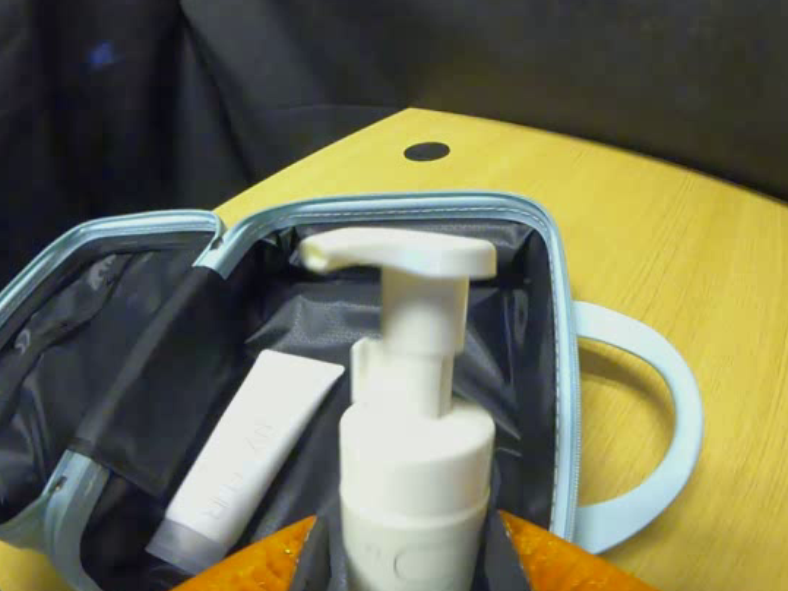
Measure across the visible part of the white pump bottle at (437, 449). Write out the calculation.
Real size ≈ 3.9 cm
Opposite edges: (338, 449), (494, 449)
Apparent size = 494 − 338 = 156 px
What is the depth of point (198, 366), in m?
0.245
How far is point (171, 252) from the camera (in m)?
0.349
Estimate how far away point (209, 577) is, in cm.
9.7
